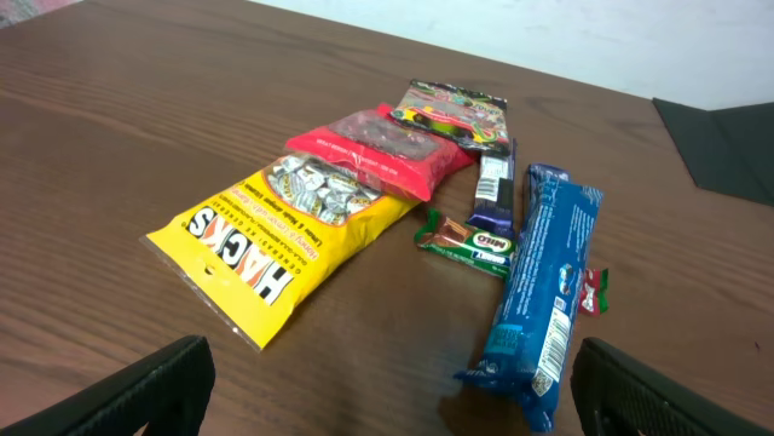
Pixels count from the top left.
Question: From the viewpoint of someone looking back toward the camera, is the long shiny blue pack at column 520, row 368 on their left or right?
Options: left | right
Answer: left

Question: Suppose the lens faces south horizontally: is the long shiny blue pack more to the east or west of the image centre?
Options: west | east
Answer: west

